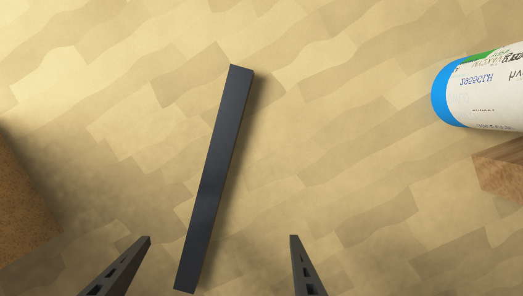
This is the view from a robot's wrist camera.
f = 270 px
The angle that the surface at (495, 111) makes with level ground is 90°.
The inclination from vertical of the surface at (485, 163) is 0°.
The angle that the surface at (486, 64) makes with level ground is 90°.
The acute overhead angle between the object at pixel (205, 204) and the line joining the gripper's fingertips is 73°.
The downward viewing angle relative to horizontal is 82°.
